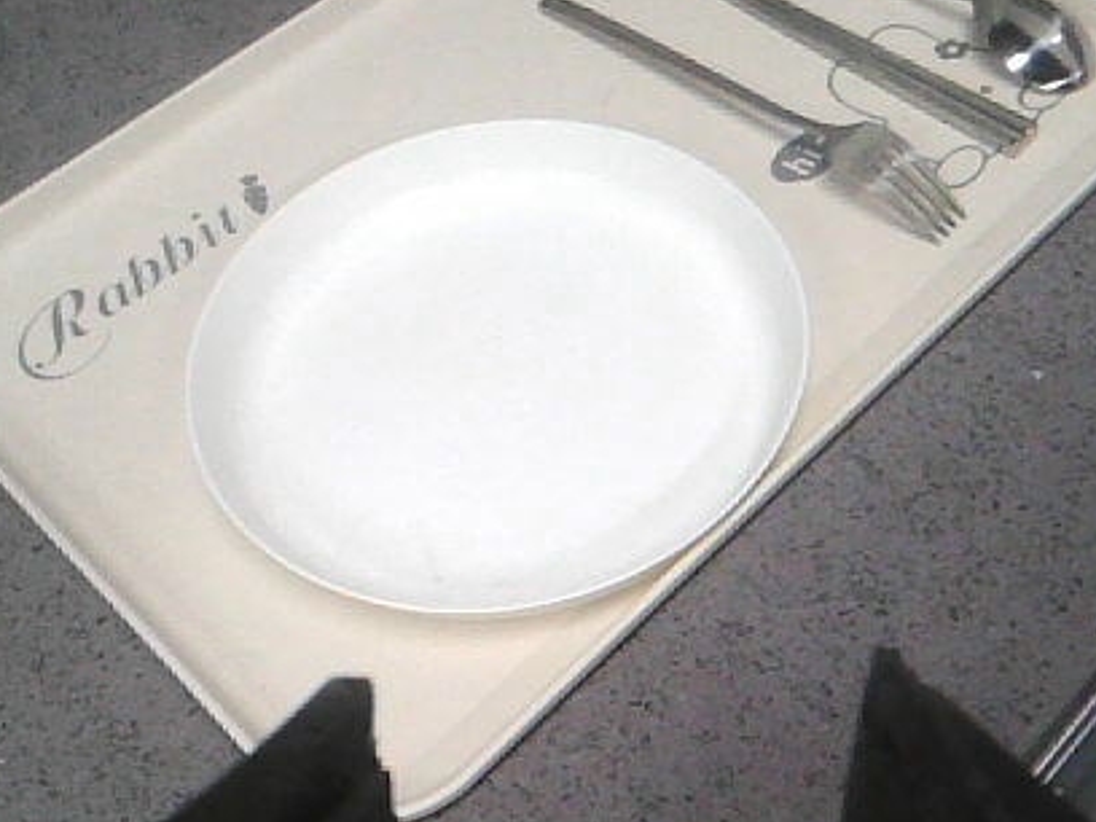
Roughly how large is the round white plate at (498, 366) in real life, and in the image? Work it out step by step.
Physical size ≈ 18.2 cm
Edge pixels: (189, 368), (804, 368)
Size in the image = 804 − 189 = 615 px
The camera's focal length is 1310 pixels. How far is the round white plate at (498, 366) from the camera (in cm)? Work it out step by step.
Distance from the camera = focal length × physical size ÷ size in the image = 1310 × 18.2 ÷ 615 = 38.8 cm
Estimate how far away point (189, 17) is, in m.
0.516
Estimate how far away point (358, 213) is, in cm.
43.2
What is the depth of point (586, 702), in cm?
34.5
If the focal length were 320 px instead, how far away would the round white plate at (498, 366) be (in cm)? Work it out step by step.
Distance from the camera = focal length × physical size ÷ size in the image = 320 × 18.2 ÷ 615 = 9.5 cm
